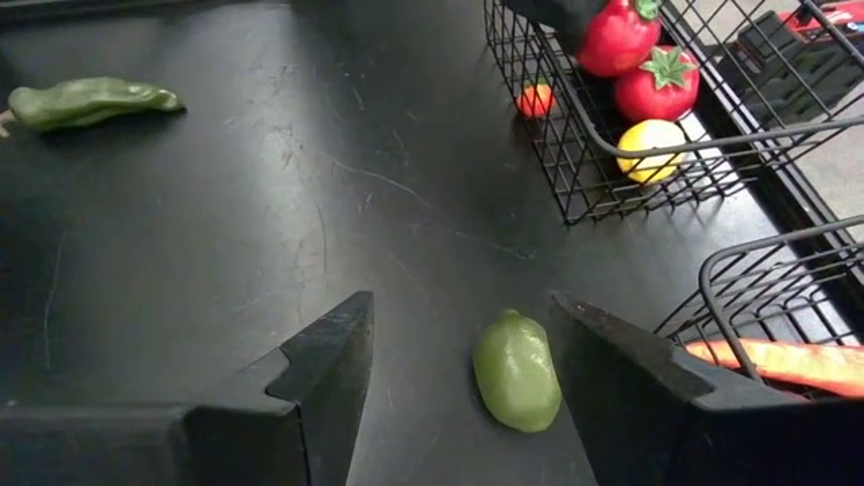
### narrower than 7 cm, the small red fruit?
yep

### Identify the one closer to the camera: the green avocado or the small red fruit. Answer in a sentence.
Pretty sure it's the green avocado.

